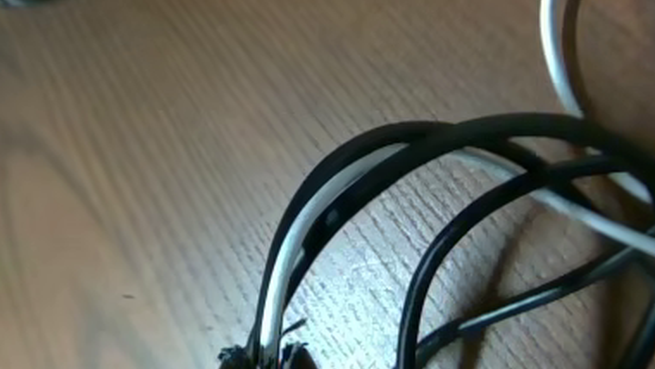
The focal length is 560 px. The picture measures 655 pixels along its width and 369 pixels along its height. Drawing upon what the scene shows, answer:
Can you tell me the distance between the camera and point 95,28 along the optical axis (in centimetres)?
24.0

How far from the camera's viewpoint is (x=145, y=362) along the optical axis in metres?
0.222

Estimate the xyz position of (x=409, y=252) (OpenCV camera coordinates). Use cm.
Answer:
(2.4, 2.0, 17.0)

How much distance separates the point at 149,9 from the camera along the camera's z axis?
22.4cm

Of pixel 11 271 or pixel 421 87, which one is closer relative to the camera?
pixel 421 87

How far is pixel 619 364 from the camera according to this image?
142 mm

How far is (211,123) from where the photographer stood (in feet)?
0.679

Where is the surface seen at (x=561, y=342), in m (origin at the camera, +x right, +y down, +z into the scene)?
(0.059, 0.040, 0.150)

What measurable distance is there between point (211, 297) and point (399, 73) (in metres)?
0.105

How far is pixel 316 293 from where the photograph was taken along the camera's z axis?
0.184m

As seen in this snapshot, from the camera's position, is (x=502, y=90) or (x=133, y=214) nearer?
(x=502, y=90)

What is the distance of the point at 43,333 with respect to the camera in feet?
0.842

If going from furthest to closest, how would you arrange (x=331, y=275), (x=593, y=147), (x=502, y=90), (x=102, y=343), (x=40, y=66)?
(x=40, y=66) → (x=102, y=343) → (x=331, y=275) → (x=502, y=90) → (x=593, y=147)

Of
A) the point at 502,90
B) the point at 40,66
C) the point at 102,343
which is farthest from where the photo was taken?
the point at 40,66

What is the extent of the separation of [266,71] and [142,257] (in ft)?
0.307

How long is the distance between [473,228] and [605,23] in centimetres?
6.0

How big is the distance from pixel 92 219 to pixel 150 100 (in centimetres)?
6.2

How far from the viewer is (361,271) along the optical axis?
0.177 meters

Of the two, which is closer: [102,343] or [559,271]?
[559,271]

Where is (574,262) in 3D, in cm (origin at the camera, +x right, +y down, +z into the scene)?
(6.2, 2.0, 14.9)

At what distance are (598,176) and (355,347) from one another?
0.275 ft

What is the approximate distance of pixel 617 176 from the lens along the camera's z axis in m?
0.144

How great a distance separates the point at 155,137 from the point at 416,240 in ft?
0.376
